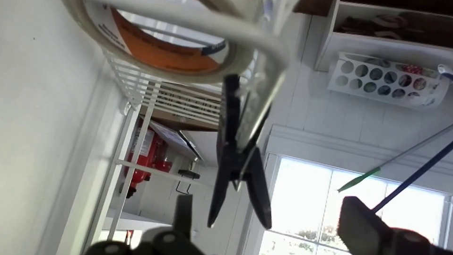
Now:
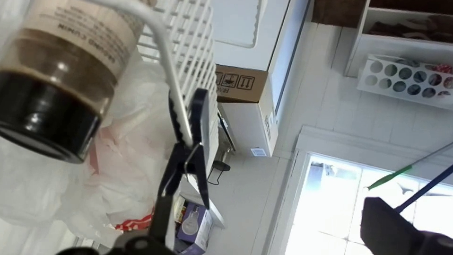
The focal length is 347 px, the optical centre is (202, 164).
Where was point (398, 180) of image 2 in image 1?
[368, 181]
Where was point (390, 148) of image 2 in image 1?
[359, 149]
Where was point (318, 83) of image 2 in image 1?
[288, 79]
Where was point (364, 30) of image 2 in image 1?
[335, 27]
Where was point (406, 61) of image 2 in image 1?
[377, 61]
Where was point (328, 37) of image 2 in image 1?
[298, 26]
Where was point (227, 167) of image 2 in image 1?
[197, 175]
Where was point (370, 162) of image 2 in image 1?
[340, 164]
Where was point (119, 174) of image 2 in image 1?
out of view
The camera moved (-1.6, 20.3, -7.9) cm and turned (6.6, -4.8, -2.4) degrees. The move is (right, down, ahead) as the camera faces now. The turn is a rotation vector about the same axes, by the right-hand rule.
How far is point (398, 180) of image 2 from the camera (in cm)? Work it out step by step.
Same point in image 1: (368, 181)
Lens distortion: small
Corrected for the turn = (368, 181) rotated by (-6.6, 4.8, 2.4) degrees = (406, 231)
Parallax in y = 231 - 180 = 51 px
Pixels from centre = 231 - 164 = 67 px
Depth = (focal length * move down - pixels from centre * move ahead) / parallax = (347 * 20.3 - 67 * (-7.9)) / 51 = (7044.1 - (-529.3)) / 51 = 7573.4 / 51 = 148.5 cm
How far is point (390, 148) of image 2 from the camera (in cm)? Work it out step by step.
Same point in image 1: (359, 149)
Lens distortion: small
Corrected for the turn = (359, 149) rotated by (-6.6, 4.8, 2.4) degrees = (396, 197)
Parallax in y = 197 - 148 = 49 px
Pixels from centre = 197 - 164 = 33 px
Depth = (focal length * move down - pixels from centre * move ahead) / parallax = (347 * 20.3 - 33 * (-7.9)) / 49 = (7044.1 - (-260.7)) / 49 = 7304.8 / 49 = 149.1 cm
